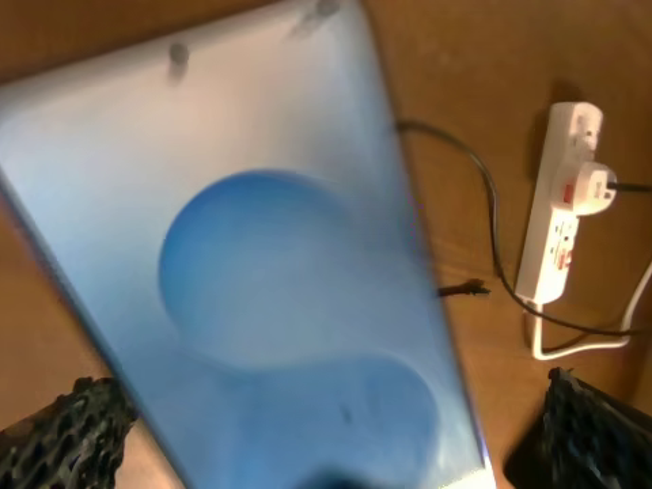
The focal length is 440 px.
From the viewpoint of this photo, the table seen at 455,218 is forty centimetres away.
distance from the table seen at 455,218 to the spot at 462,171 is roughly four centimetres
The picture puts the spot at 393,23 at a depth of thirty-two centimetres.
